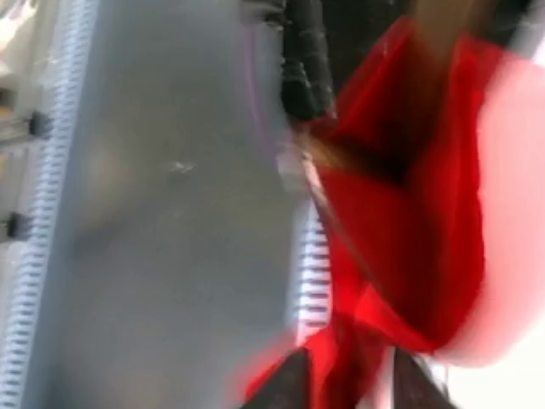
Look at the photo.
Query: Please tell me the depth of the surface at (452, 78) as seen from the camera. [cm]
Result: 12.6 cm.
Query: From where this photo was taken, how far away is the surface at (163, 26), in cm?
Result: 76.5 cm.
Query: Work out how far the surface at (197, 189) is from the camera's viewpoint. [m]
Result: 0.650 m.
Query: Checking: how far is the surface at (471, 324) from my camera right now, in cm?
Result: 10.5 cm.
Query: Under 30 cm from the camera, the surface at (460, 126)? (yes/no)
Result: Yes.
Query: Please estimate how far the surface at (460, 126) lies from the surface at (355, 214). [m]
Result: 0.024 m.
